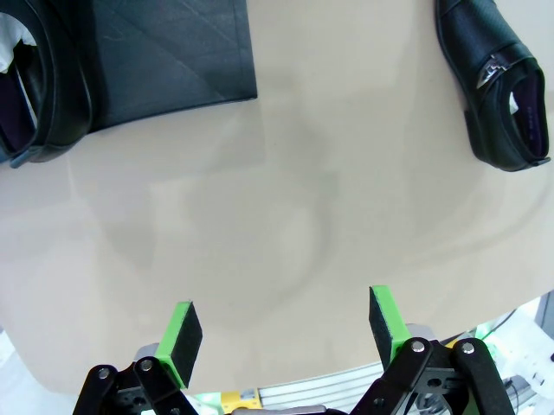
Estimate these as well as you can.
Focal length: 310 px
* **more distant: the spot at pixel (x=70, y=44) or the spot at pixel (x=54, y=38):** the spot at pixel (x=70, y=44)
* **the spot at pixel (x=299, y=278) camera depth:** 366 millimetres
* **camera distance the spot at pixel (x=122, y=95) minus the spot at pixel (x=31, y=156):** 80 millimetres
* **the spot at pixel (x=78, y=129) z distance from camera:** 190 millimetres
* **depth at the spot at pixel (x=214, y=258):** 347 millimetres
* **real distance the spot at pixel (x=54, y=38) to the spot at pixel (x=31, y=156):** 76 millimetres
